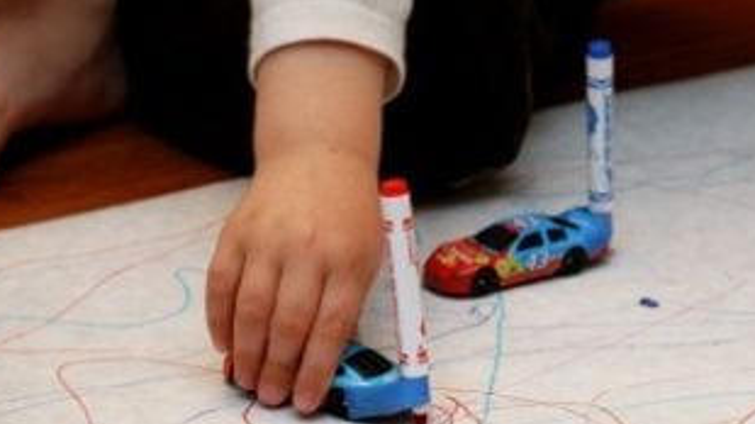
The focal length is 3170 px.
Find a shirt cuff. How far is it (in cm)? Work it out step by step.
Pixel: (330, 30)
Edges: (252, 23), (405, 45)
Span in the image = sqrt((405 - 252)^2 + (45 - 23)^2) = 155 px
Actual span: about 6.9 cm
Distance from the camera = focal length * actual span / span in the image = 3170 * 6.9 / 155 = 141.1 cm
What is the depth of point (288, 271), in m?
1.320
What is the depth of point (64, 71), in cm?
165.3
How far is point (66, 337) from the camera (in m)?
1.430
